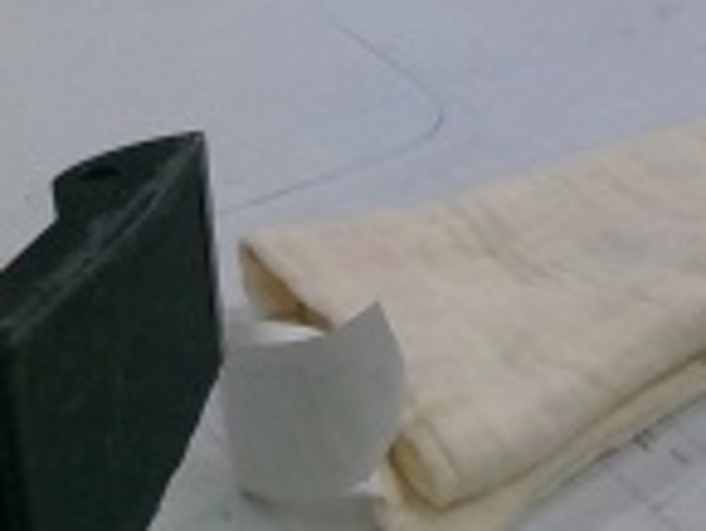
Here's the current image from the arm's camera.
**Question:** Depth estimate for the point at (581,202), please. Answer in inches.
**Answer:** ~9.9 in

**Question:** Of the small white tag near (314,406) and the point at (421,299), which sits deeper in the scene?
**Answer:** the point at (421,299)

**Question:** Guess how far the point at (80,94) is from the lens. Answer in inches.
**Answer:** ~12.4 in

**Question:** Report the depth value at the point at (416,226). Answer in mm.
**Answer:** ~241 mm

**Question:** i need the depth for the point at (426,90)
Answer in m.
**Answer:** ~0.329 m

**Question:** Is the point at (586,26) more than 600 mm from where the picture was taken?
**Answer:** no

